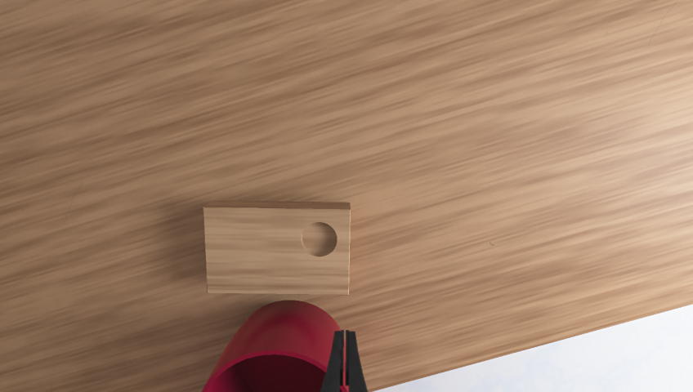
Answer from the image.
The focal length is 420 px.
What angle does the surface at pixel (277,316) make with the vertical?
4°

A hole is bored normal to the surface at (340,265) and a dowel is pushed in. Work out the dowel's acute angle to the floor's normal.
0°

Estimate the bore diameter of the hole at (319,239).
0.02 m

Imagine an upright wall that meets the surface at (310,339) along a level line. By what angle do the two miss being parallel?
1°

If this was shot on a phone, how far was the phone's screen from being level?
11°

